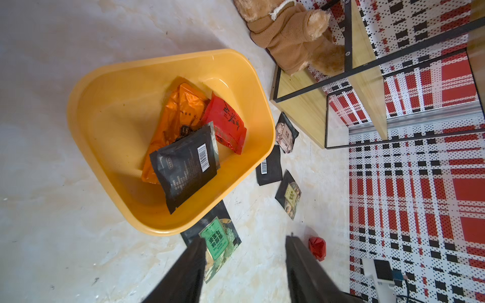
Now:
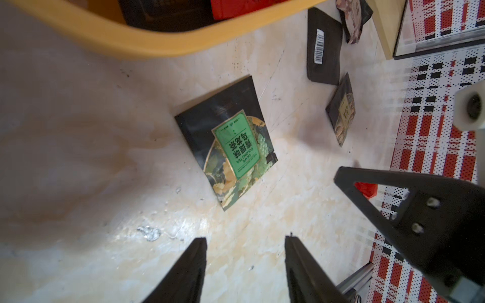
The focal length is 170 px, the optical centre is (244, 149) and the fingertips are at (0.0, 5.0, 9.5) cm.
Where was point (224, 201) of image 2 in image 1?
[206, 277]
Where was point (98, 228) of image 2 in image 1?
out of view
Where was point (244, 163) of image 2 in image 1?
[218, 249]
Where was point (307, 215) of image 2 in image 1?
[270, 279]
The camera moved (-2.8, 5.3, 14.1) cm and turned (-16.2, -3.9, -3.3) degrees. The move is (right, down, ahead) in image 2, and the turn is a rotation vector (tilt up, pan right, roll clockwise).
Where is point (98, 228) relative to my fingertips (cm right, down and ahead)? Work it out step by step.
Match in image 1: out of view, so can't triangulate
Depth by eye ~ 10.3 cm
Right of the camera ~ -8.9 cm
Down from the camera ~ 4.5 cm
Offset = (right, down, depth) - fingertips = (-8.9, 4.5, 10.3) - (0.0, 5.0, 9.5) = (-8.9, -0.5, 0.8) cm
If I closed now, would that point be between the fingertips? no
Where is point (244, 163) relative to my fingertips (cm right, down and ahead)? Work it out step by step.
Match in image 1: (218, 249)
Lens distortion: small, but non-square pixels can throw off triangulation
Depth by eye ~ 16.2 cm
Right of the camera = (x - centre x) * depth / focal length = (244 - 244) * 16.2 / 170 = 0.0 cm
Down from the camera = (y - centre y) * depth / focal length = (163 - 149) * 16.2 / 170 = 1.3 cm
Offset = (right, down, depth) - fingertips = (0.0, 1.3, 16.2) - (0.0, 5.0, 9.5) = (0.0, -3.7, 6.7) cm
If I closed now, would that point be between the fingertips? no
